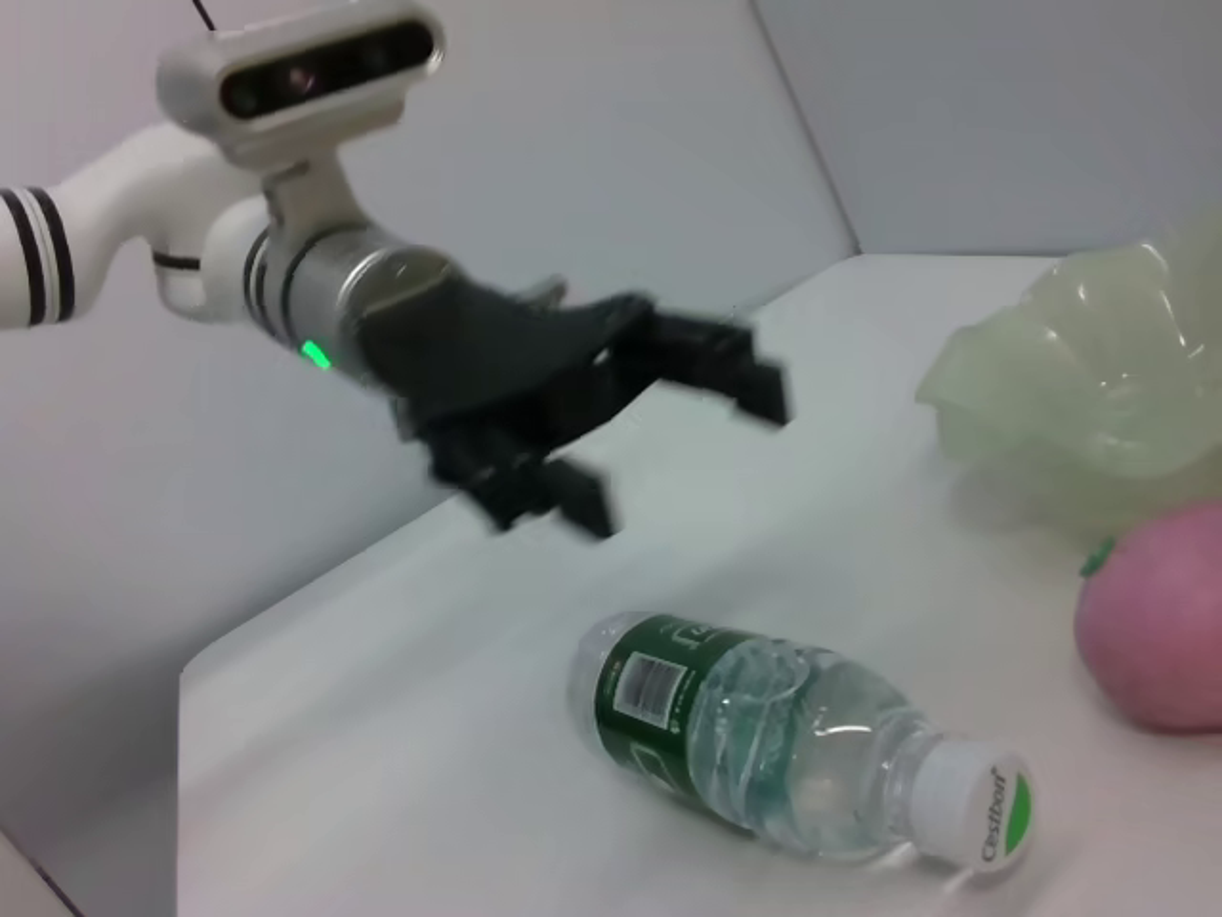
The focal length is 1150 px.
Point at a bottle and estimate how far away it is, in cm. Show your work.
Location: (800, 746)
Endpoints: (759, 839), (843, 657)
Size in pixels = sqrt((843 - 759)**2 + (839 - 657)**2) = 200 px
True size ~ 6.1 cm
Depth = focal length * true size / size in pixels = 1150 * 6.1 / 200 = 35.1 cm
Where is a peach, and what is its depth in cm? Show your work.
Location: (1154, 621)
Endpoints: (1148, 522), (1148, 728)
Size in pixels = 728 - 522 = 206 px
True size ~ 5.9 cm
Depth = focal length * true size / size in pixels = 1150 * 5.9 / 206 = 32.9 cm
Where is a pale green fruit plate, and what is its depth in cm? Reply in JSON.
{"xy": [1108, 371], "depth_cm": 52.3}
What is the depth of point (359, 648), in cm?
67.7
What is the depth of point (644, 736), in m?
0.380
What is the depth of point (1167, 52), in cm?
56.2
